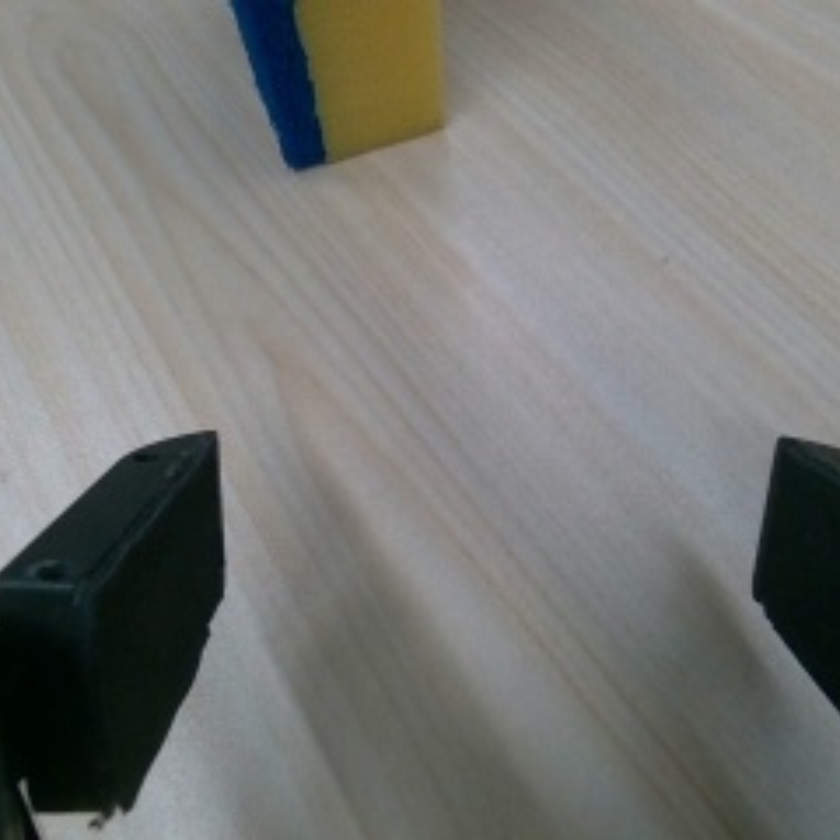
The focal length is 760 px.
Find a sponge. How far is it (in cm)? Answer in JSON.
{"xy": [348, 54], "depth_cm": 13.6}
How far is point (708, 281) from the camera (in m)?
0.138
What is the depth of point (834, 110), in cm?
15.1
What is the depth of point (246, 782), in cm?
11.0
